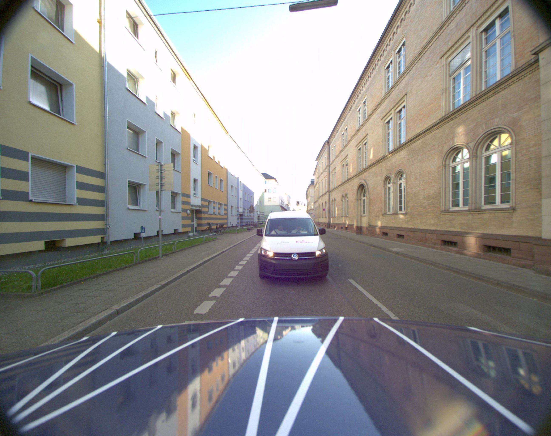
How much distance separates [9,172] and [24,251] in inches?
83.2

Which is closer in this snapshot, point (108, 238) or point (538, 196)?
point (538, 196)

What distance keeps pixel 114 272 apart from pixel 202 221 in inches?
457

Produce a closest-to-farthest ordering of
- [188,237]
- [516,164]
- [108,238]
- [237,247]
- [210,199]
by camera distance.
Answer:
[516,164] → [108,238] → [237,247] → [188,237] → [210,199]

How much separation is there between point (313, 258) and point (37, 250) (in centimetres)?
786

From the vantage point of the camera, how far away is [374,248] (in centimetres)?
1099

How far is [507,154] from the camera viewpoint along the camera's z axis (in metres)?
6.38

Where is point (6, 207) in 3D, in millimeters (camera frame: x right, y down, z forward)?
(-6969, -339, 5002)

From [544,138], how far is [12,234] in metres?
14.1

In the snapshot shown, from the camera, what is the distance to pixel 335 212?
93.9ft

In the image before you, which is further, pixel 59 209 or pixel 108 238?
pixel 108 238

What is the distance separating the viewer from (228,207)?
24.6 meters

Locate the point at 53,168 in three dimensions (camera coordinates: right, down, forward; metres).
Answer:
(-7.23, -1.65, 6.26)

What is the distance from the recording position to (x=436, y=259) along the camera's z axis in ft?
25.3

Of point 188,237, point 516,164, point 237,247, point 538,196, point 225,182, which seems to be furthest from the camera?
point 225,182

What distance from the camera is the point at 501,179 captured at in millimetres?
6545

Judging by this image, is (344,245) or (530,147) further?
(344,245)

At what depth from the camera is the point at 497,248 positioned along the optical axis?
6.38 meters

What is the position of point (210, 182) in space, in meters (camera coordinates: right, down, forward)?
(-6.65, -3.80, 19.38)

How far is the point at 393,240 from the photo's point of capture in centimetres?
1258

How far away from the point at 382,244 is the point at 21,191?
15541mm

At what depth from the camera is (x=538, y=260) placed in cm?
508

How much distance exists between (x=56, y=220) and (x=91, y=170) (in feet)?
7.25
